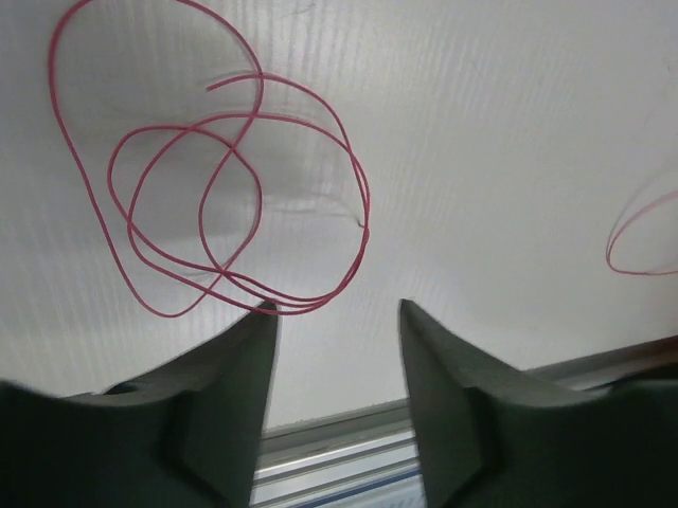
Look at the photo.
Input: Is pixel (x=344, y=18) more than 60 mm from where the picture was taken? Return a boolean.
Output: true
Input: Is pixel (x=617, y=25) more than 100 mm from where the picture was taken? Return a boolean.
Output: true
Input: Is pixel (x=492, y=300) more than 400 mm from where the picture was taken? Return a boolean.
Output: false
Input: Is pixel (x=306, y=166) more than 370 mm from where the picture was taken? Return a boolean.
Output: false
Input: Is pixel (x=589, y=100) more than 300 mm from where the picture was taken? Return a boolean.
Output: false
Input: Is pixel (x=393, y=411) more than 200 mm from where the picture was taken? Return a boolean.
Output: true
